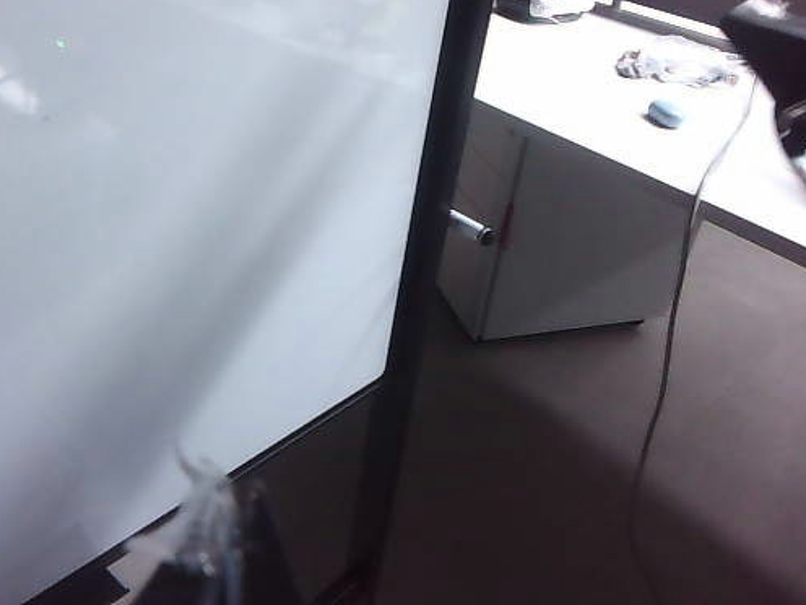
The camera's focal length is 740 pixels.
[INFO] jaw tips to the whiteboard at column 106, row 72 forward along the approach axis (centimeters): 30.4
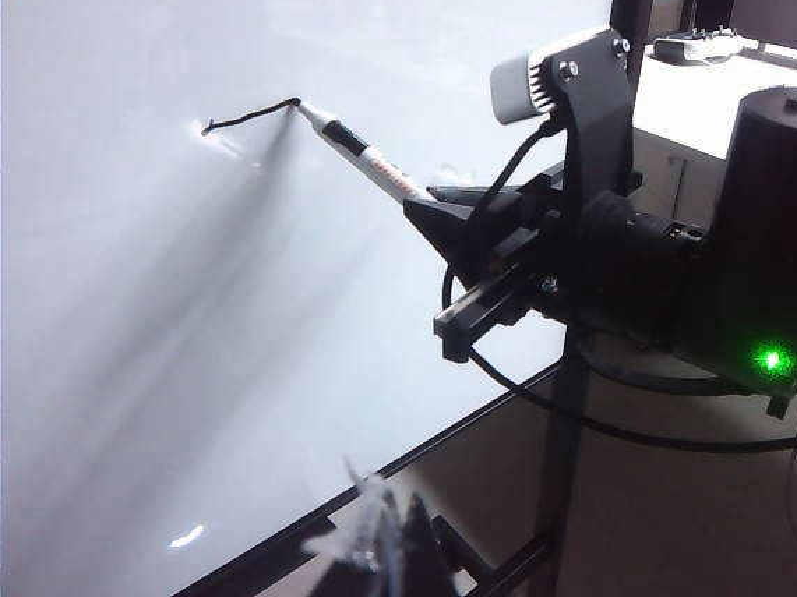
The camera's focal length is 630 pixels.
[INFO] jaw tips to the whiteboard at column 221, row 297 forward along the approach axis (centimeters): 27.3
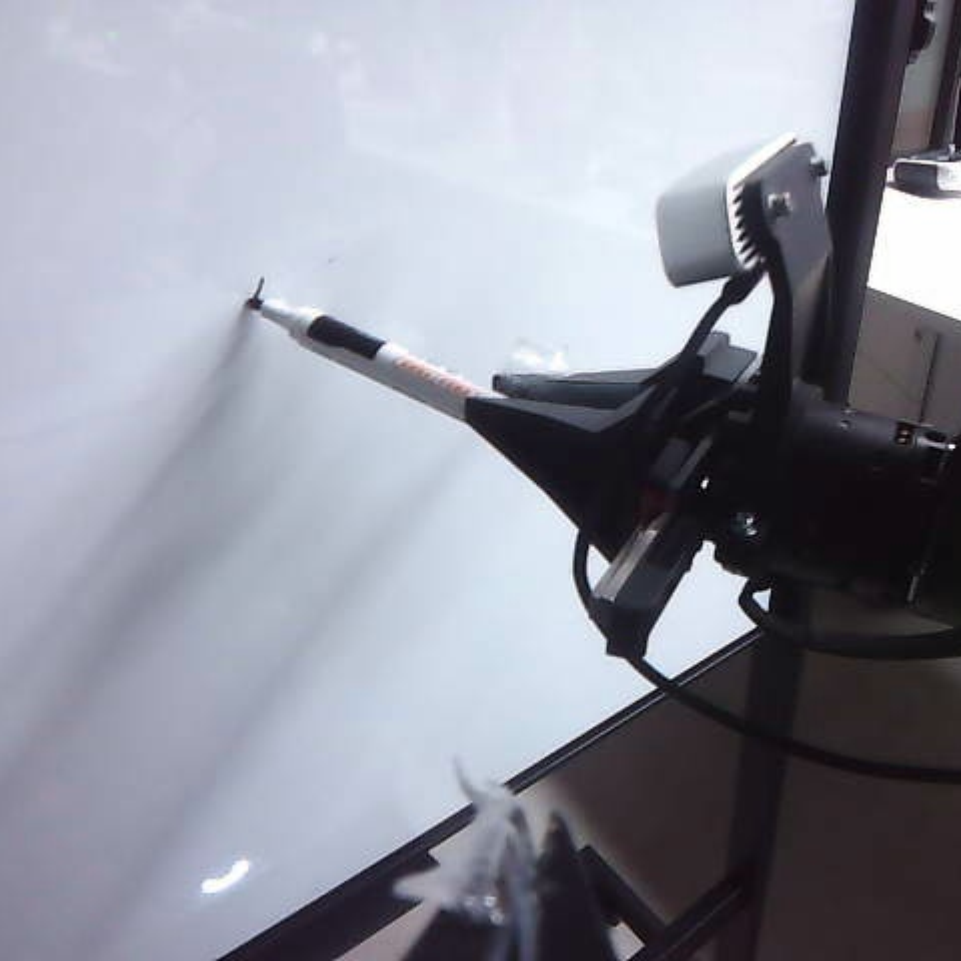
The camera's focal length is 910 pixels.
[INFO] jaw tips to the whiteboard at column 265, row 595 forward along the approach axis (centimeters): 26.5
